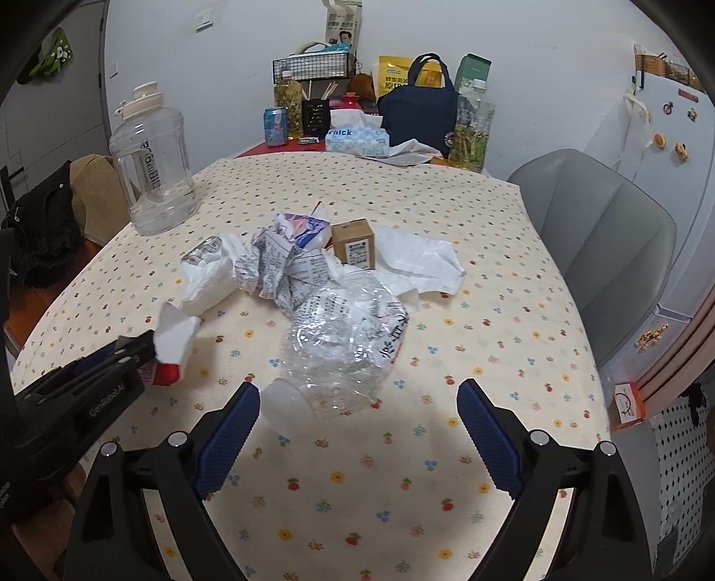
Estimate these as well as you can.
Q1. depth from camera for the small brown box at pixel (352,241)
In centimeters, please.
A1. around 21.8 centimetres

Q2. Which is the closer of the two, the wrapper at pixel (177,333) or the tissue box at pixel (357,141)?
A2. the wrapper

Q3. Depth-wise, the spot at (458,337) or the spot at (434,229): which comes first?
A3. the spot at (458,337)

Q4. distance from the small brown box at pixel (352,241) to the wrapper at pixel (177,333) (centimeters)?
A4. around 14.8 centimetres

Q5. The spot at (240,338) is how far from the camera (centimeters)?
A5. around 19.9 centimetres

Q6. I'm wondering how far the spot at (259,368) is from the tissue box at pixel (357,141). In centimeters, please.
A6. around 51.4 centimetres

